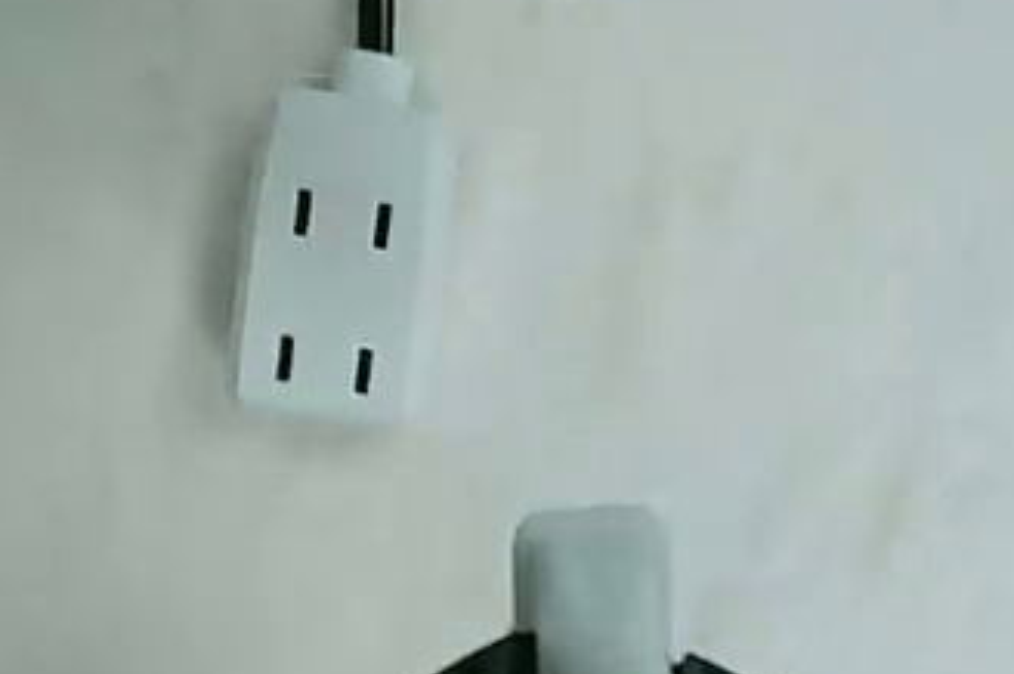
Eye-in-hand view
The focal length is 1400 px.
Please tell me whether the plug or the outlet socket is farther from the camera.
outlet socket

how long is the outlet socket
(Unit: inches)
2.3

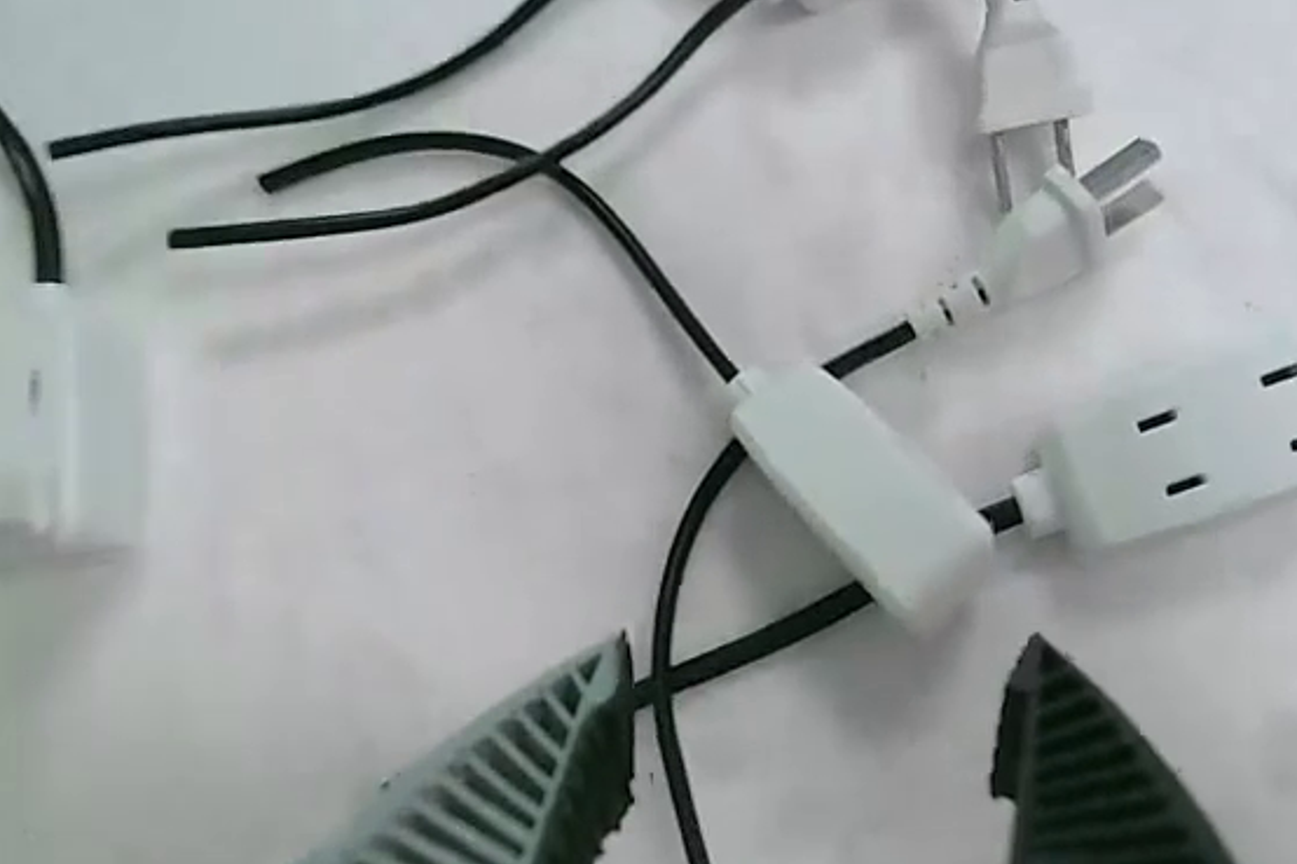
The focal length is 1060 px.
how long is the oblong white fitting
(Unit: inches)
2.1

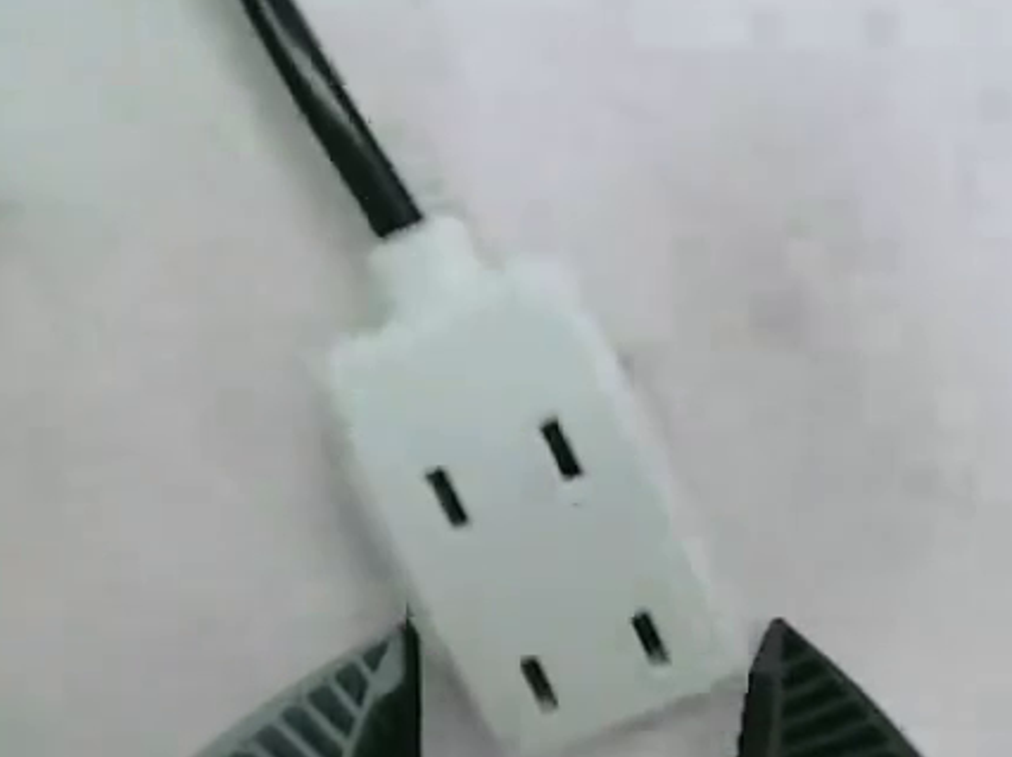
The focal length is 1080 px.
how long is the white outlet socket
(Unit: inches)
2.3

